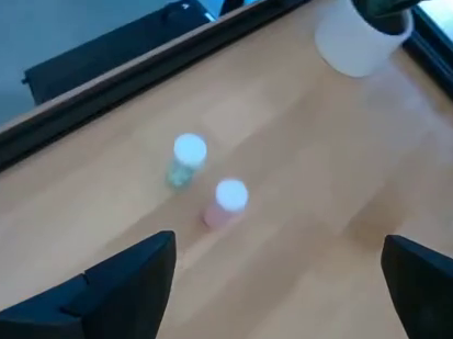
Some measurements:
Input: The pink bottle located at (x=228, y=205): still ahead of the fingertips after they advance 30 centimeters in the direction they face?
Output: No
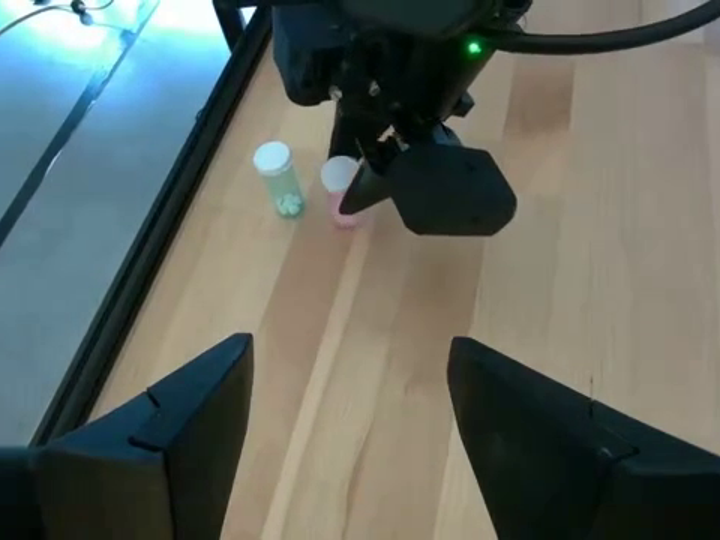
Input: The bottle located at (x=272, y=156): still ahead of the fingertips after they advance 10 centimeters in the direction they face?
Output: Yes
